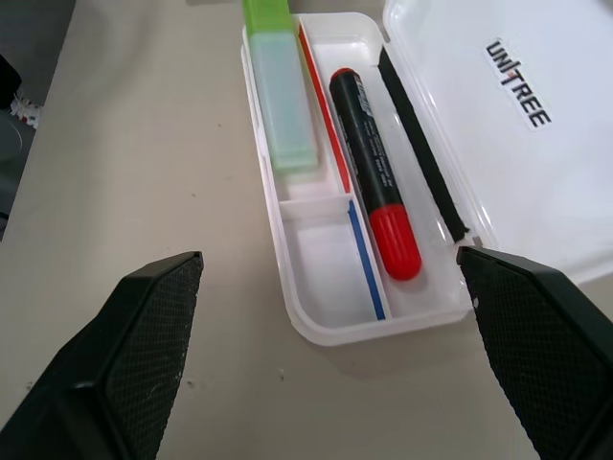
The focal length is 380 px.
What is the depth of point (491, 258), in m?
0.088
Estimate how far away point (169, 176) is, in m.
0.205
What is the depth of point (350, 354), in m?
0.162
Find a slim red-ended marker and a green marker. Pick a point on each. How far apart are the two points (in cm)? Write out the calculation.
Slim red-ended marker: pixel (381, 198), depth ≈ 18.8 cm
Green marker: pixel (273, 47), depth ≈ 22.7 cm
Difference in the image plane ≈ 11.0 cm
Depth difference = 22.7 - 18.8 = 3.9 cm
Distance = sqrt(difference in the image plane^2 + depth difference^2) = sqrt(11.0^2 + 3.9^2) = 11.7 cm
